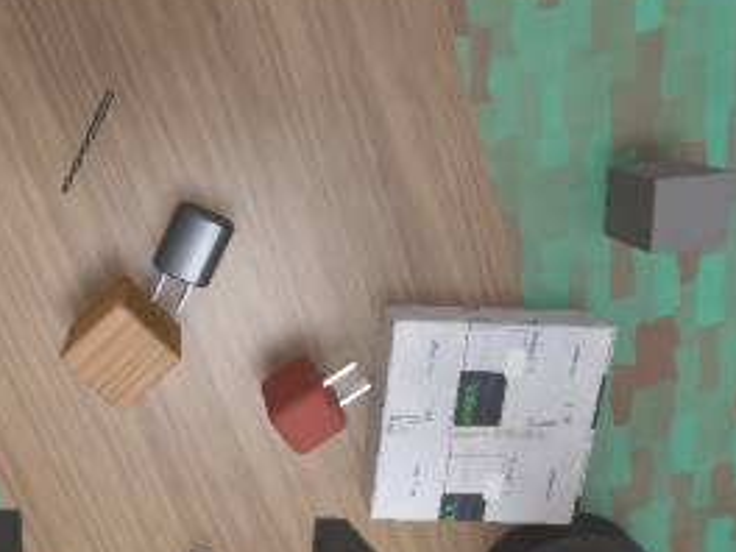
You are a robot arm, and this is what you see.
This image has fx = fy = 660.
Measured in 3D, the distance from the box seen at (483,414) to the plug seen at (190,246) is 157 mm.
Measured in 3D, the distance from the charger seen at (308,402) to the cube seen at (121,344) is 85 mm.
Measured in 3D, the distance from the spot at pixel (639,280) to the block seen at (667,204) is 56 mm.
